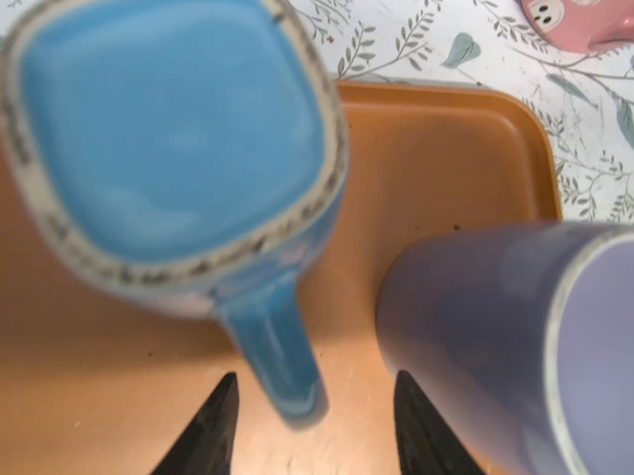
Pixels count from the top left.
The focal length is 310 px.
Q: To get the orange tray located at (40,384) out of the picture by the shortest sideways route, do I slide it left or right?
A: left
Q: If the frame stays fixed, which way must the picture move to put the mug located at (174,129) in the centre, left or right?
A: right
